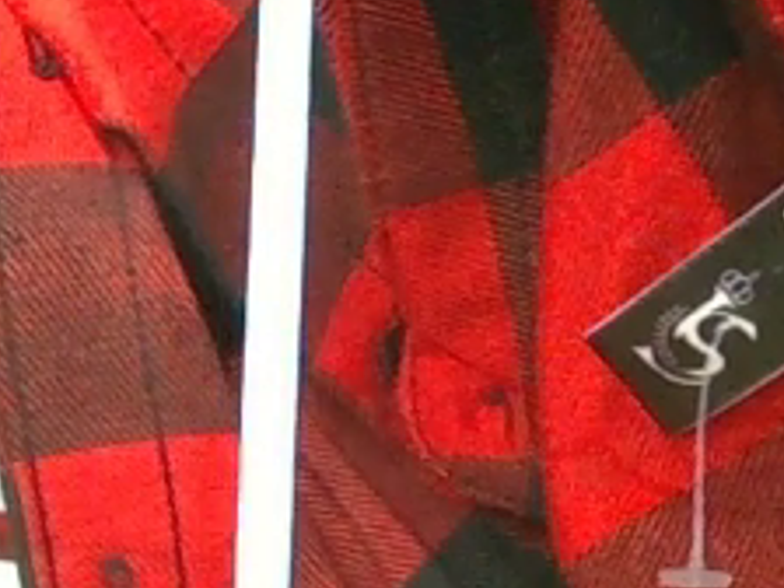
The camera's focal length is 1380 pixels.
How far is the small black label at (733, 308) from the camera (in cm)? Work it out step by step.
Real size ≈ 1.6 cm
Edges: (698, 255), (776, 372)
Size in pixels = sqrt((776 - 698)^2 + (372 - 255)^2) = 141 px
Depth = focal length * real size / size in pixels = 1380 * 1.6 / 141 = 15.7 cm
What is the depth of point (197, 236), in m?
0.183
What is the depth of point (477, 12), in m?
0.160
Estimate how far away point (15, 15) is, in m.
0.179
